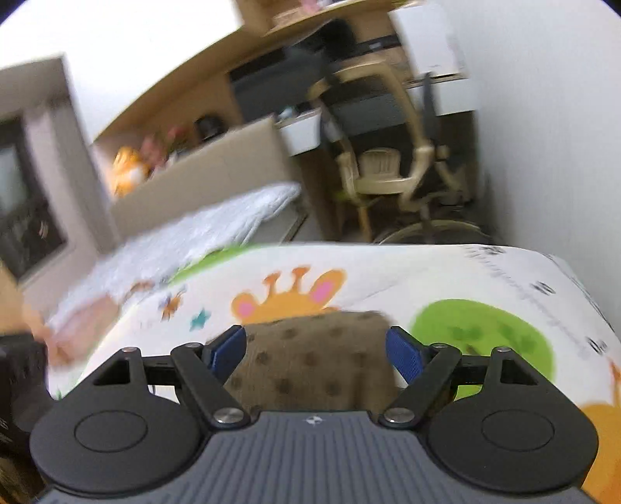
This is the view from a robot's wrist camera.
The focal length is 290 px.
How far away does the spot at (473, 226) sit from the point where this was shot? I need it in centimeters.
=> 124.2cm
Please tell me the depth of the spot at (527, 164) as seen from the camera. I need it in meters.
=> 0.717m
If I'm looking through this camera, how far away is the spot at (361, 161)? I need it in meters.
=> 1.194m
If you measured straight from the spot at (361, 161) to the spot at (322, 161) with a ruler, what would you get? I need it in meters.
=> 0.416m
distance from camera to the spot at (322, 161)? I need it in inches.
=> 61.3in
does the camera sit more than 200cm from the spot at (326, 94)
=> No
